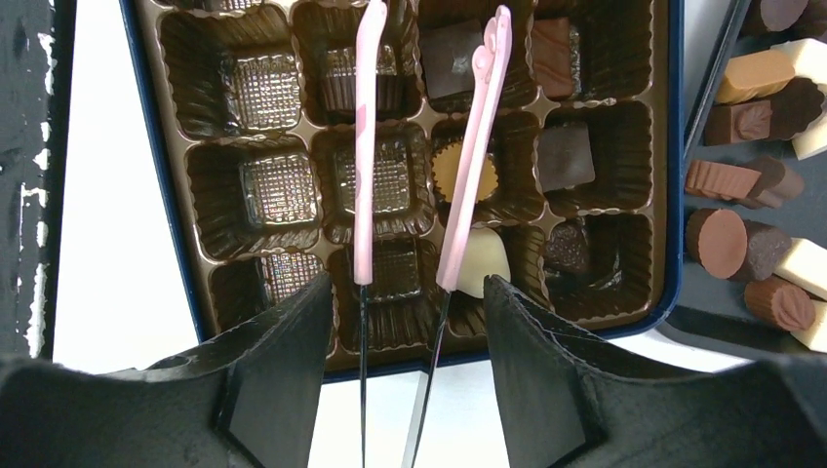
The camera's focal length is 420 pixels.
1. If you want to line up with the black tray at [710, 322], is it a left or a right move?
Right.
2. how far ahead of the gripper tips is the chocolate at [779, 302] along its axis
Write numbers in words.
Three centimetres.
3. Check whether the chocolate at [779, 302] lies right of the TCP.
Yes.
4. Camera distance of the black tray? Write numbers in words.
Twenty-two centimetres.
